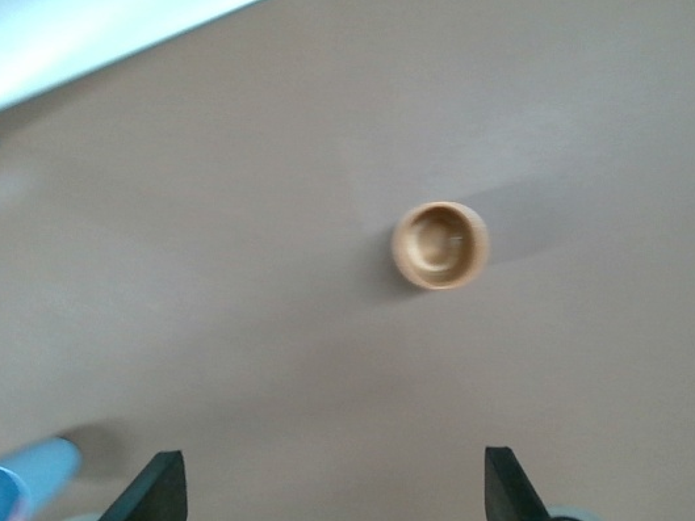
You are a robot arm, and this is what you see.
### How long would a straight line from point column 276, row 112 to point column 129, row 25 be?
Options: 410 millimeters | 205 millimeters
205 millimeters

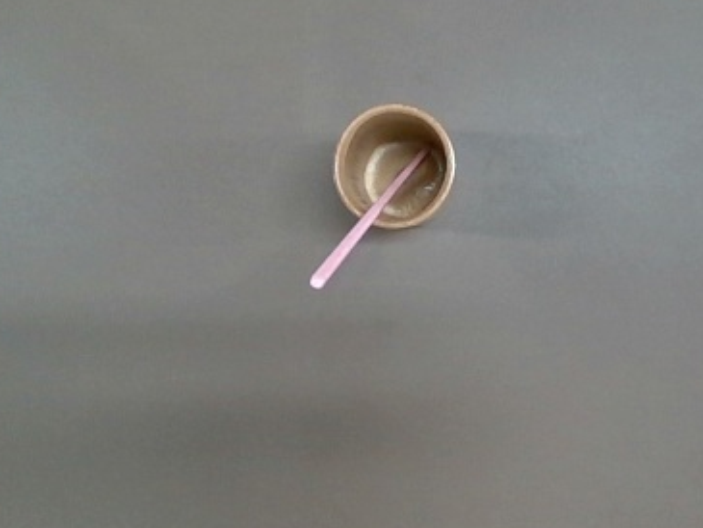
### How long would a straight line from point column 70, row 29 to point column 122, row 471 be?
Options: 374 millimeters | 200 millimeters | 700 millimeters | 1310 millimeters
374 millimeters

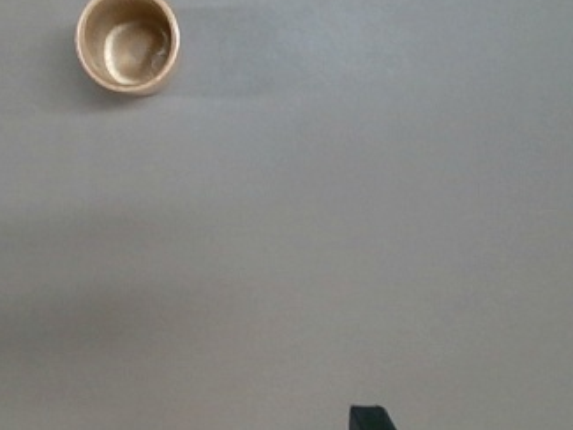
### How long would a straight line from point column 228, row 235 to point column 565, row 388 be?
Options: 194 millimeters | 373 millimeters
373 millimeters

